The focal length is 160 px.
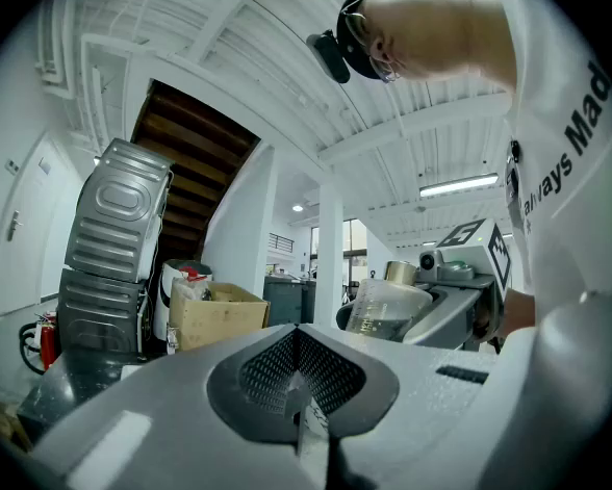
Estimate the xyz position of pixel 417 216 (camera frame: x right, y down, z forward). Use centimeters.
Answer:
(276.8, -71.3, 342.6)

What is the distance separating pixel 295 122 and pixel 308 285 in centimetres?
189.0

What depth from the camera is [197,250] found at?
2353mm

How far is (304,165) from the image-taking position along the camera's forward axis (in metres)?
1.809

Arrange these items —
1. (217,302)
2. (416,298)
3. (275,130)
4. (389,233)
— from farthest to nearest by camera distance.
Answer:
1. (389,233)
2. (275,130)
3. (217,302)
4. (416,298)

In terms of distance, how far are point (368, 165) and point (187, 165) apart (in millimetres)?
2335

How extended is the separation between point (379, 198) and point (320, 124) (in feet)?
6.291

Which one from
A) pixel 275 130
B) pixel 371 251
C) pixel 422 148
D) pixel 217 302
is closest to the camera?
pixel 217 302

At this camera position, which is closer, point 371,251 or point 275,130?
point 275,130

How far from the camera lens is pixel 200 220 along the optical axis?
205.7 cm

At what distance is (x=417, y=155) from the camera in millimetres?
1745

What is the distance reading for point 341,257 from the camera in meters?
1.906

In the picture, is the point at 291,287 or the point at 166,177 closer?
the point at 166,177

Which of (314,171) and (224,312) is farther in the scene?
(314,171)

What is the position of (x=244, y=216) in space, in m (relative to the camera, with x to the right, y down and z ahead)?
(-0.664, -0.307, 1.609)

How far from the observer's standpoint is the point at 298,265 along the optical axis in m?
4.929

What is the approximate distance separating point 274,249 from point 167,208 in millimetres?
2992

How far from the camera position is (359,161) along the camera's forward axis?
6.636ft

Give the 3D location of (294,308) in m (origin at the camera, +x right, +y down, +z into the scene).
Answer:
(-0.130, 0.700, 1.645)

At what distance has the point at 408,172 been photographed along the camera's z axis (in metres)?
2.082

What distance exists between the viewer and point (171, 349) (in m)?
0.480

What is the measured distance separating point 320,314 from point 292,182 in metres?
2.461

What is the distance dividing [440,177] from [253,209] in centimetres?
283.8
